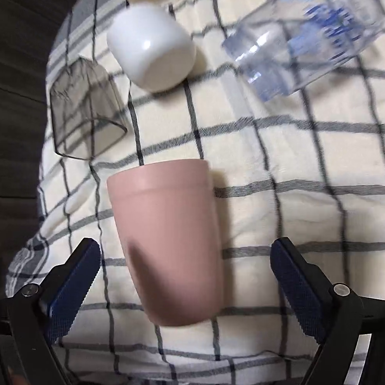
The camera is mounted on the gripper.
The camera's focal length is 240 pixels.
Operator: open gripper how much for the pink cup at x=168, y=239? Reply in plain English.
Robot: Maybe 0.066 m.
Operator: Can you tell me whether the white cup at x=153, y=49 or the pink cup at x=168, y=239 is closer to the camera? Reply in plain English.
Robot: I'd say the pink cup.
